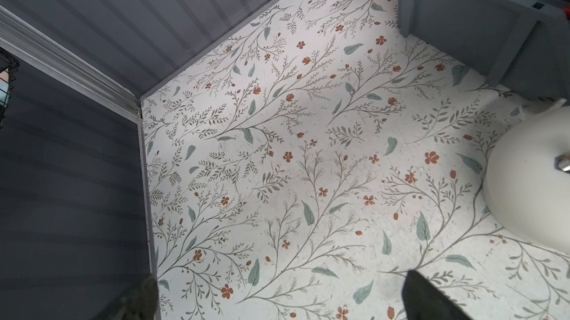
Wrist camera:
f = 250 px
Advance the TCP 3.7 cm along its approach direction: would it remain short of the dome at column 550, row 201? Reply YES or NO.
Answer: YES.
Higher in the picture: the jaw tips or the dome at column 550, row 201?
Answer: The dome at column 550, row 201.
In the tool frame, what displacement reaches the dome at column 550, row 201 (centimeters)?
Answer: Right by 20.9 cm, down by 3.1 cm, forward by 8.6 cm.
